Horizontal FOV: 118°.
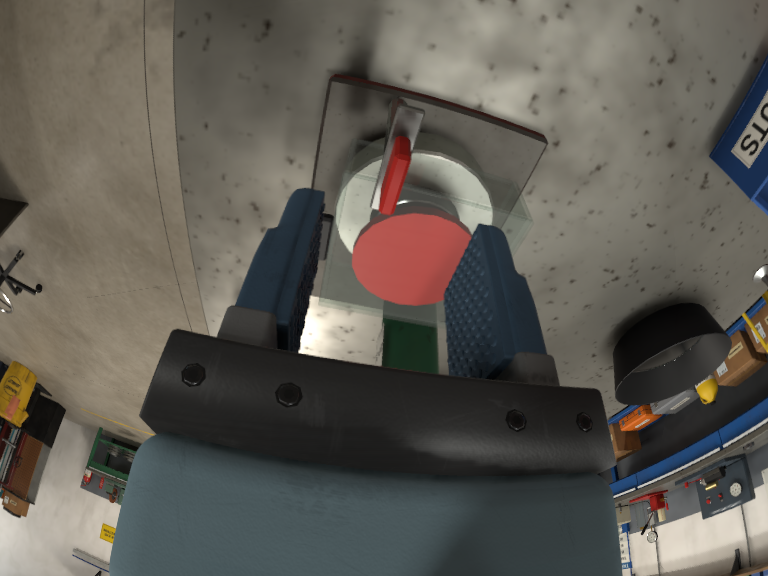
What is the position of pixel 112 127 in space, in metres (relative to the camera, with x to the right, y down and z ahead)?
(-1.086, -0.642, 1.113)

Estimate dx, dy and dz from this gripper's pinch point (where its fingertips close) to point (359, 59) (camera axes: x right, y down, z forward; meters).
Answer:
(-0.021, -0.155, 0.109)

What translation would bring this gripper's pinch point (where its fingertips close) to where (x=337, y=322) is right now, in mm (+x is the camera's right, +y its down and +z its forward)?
(-63, 59, 350)

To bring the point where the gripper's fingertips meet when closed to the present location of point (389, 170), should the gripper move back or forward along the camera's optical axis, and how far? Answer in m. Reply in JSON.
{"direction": "forward", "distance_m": 0.043}

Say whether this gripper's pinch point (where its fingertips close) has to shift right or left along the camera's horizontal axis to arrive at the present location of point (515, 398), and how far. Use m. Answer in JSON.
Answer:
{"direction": "right", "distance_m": 0.024}

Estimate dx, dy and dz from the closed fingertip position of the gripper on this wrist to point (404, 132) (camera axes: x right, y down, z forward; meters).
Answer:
(0.008, -0.064, 0.046)

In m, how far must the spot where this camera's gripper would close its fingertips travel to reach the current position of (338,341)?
0.399

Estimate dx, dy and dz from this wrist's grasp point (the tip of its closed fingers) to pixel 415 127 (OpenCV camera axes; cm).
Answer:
(1.3, -6.6, 4.4)

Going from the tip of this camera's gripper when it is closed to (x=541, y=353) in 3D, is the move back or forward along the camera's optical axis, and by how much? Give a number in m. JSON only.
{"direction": "back", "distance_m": 0.043}

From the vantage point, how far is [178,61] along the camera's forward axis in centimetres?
23.3

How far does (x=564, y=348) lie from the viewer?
506mm

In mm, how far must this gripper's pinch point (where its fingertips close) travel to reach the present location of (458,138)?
182

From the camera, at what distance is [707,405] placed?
2.062 metres

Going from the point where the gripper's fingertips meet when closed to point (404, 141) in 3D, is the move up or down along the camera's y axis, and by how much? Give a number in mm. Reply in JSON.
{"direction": "up", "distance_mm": 58}

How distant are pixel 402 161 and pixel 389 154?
27 mm

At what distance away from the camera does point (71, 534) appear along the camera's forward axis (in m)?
3.746

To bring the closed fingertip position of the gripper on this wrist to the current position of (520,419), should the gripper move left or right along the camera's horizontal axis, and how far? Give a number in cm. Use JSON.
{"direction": "right", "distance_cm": 2.4}

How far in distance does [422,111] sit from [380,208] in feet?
0.177

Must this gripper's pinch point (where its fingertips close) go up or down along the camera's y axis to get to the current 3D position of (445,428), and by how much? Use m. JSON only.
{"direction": "down", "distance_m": 0.039}

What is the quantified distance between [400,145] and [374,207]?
0.167ft
